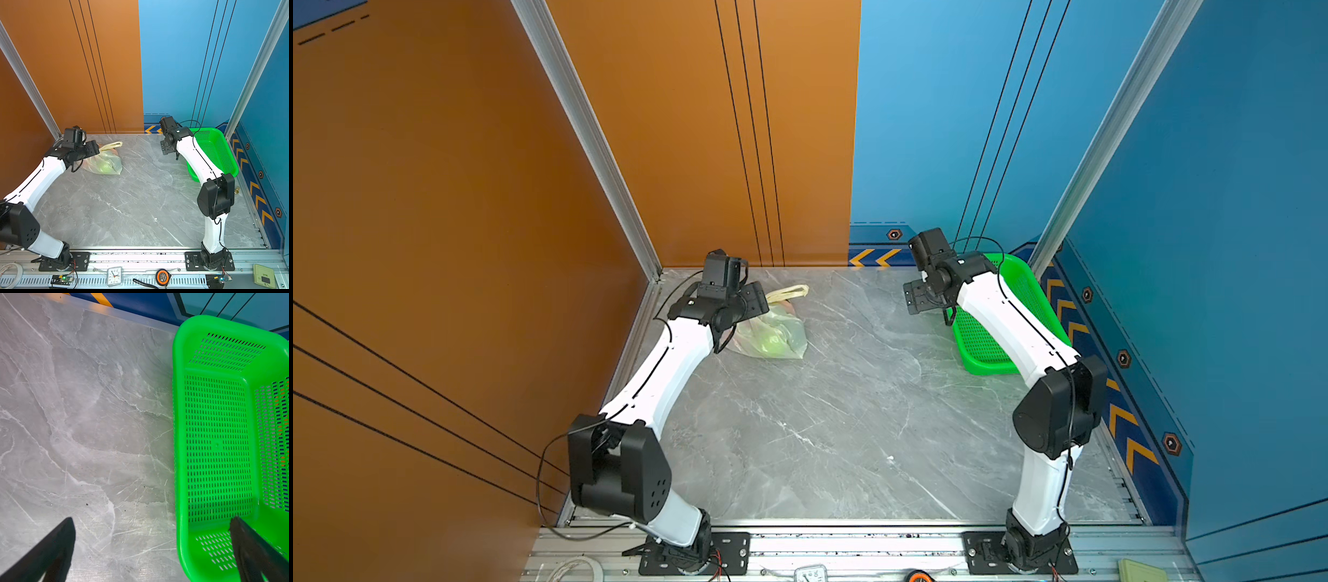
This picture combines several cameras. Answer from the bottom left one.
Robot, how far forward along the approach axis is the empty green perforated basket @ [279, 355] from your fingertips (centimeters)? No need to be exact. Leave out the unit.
28

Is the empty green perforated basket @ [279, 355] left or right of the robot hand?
right

